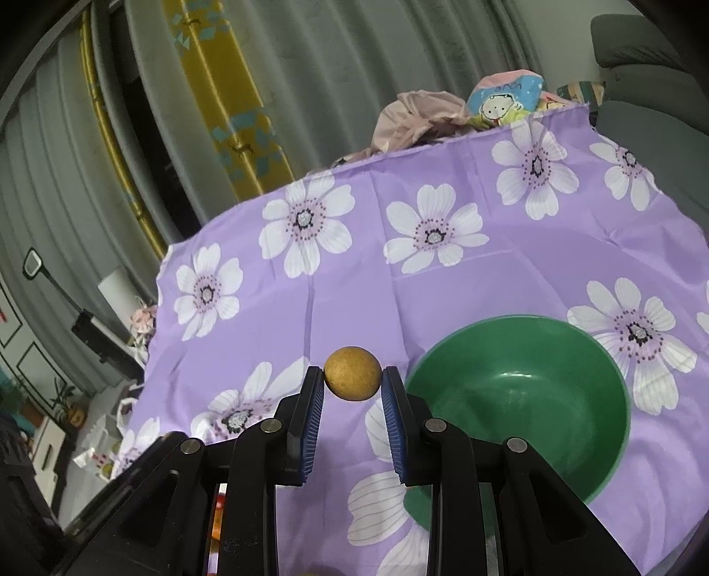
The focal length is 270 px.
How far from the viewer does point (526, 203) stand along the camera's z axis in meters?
0.521

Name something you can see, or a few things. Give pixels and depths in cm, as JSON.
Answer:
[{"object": "tan fruit", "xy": [352, 373], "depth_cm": 11.1}]

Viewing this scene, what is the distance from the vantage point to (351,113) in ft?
2.816

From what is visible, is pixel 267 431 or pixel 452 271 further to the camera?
pixel 452 271

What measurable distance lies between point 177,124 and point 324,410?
1143 mm

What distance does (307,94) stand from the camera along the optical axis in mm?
795

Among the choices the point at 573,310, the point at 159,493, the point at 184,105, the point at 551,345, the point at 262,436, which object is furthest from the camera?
the point at 184,105

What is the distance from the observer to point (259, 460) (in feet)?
0.203

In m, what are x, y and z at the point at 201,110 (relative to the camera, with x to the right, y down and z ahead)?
(-0.604, -0.768, 0.760)

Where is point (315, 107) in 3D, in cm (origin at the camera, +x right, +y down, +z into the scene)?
(-14.5, -74.5, 83.2)

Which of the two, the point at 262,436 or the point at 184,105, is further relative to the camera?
the point at 184,105

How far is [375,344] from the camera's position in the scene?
15.09 inches

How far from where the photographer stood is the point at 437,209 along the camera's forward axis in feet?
1.915

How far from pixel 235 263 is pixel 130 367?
1.134m

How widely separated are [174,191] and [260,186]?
0.407 metres

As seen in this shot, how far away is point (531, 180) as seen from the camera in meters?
0.483

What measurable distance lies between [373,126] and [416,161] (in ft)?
1.685

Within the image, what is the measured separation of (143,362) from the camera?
66.5 centimetres
